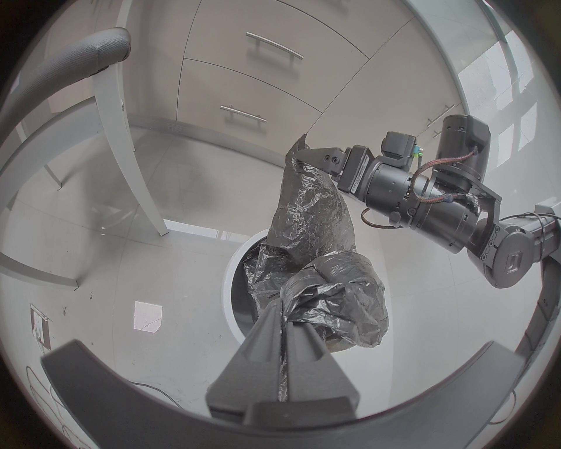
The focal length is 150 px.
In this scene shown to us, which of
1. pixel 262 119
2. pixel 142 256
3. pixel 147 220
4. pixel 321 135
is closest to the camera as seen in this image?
pixel 142 256

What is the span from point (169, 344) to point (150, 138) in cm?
72.3

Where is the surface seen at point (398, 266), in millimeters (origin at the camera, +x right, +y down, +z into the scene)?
(739, 260, 769)

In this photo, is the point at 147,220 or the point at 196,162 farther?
the point at 196,162

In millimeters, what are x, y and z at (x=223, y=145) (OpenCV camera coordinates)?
(-249, -345, 589)

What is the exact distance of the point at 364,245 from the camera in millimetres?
807

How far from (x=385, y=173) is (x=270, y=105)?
433 millimetres

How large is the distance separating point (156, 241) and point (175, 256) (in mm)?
73

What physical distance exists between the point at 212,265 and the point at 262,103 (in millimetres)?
513

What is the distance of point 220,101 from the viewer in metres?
0.367

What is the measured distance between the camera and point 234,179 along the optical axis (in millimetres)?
561

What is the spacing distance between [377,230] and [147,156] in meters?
1.326

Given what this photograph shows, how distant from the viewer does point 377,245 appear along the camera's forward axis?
2.902ft

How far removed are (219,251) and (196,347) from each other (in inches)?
10.97

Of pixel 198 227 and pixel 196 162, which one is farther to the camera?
pixel 196 162

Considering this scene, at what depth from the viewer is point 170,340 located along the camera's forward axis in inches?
10.72

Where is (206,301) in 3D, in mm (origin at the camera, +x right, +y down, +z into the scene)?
(-202, 211, 360)

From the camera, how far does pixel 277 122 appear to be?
1.470ft

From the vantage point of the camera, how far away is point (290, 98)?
14.60 inches

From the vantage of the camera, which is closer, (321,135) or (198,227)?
(198,227)

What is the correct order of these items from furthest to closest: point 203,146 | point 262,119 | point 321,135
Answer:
point 203,146 > point 321,135 > point 262,119

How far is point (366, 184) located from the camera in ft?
0.469

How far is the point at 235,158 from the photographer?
602 millimetres
